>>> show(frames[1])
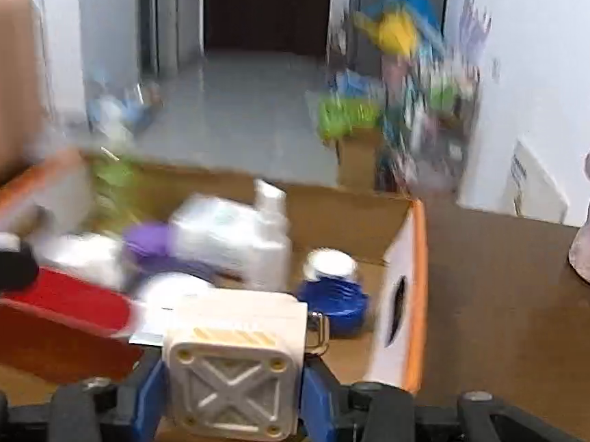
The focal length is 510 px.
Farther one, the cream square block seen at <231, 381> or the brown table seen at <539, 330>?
The brown table

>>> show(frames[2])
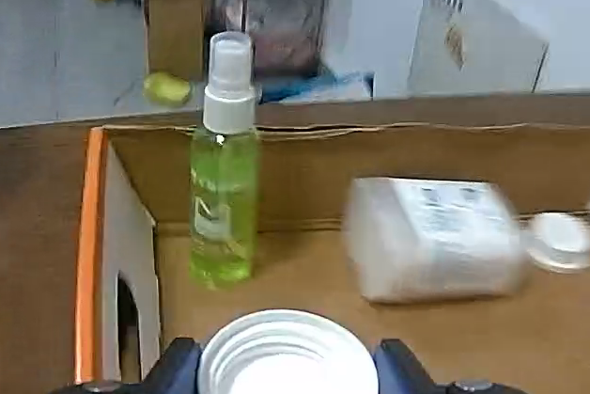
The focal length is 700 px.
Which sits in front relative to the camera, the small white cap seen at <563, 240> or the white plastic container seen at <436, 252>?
The white plastic container

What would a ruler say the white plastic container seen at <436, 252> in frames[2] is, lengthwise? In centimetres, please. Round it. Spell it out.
Nine centimetres

